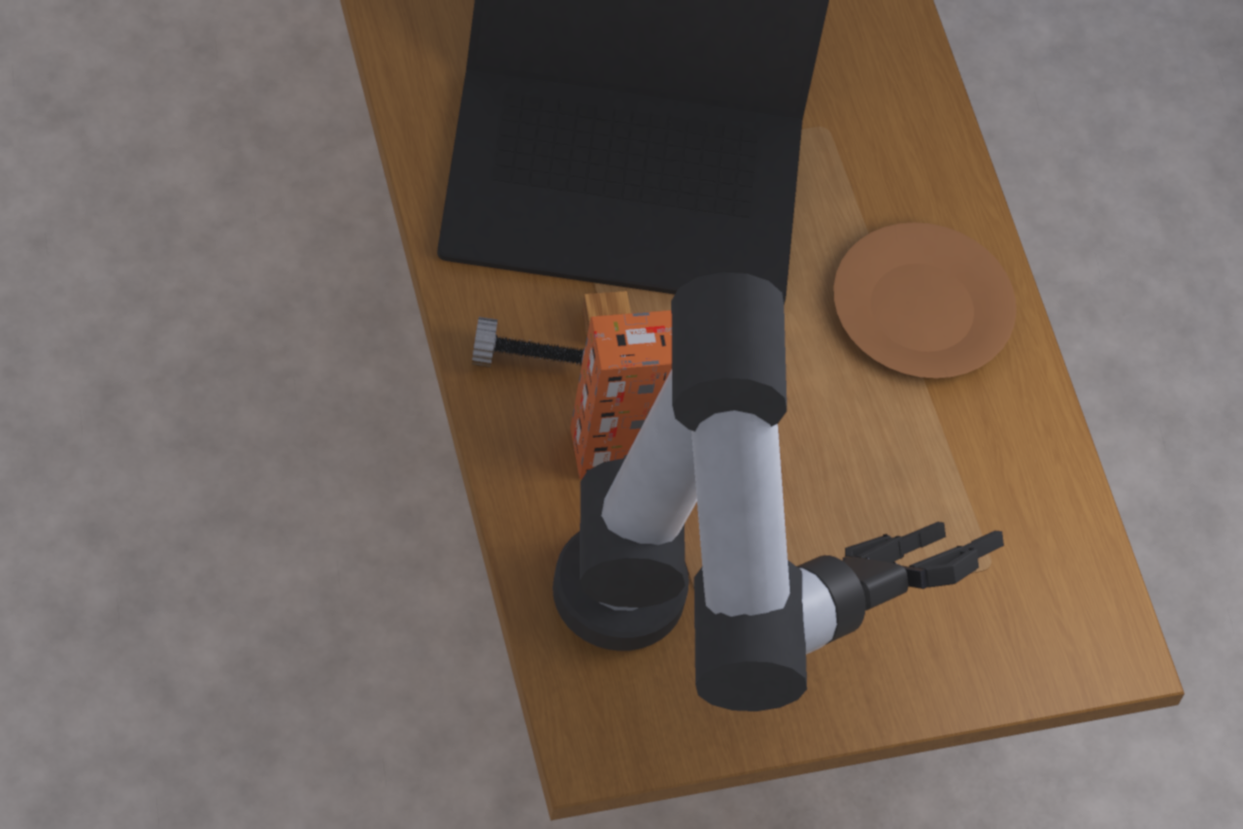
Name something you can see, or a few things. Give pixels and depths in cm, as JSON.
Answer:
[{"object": "laptop", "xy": [631, 139], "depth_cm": 354.1}]

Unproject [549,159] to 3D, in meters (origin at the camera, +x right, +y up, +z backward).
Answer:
(-0.074, 0.260, -3.516)

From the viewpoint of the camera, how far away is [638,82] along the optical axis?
140.15 inches

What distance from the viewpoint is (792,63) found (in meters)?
3.525

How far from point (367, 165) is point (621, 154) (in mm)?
791

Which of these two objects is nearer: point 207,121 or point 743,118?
point 743,118

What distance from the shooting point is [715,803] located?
3.857 metres

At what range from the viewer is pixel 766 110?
11.724ft

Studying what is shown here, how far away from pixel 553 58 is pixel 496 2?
0.090 metres

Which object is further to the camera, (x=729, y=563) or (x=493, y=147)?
(x=493, y=147)

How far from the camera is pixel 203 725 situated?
3838 millimetres

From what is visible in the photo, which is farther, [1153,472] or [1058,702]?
[1153,472]

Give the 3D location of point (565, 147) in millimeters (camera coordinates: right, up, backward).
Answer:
(-57, 274, -3526)

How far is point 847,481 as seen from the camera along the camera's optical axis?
3.371m

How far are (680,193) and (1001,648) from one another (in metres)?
0.585

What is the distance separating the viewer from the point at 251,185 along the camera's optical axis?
4219 mm

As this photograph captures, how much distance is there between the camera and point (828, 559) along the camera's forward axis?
9.991ft

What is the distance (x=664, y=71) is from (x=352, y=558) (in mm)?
757
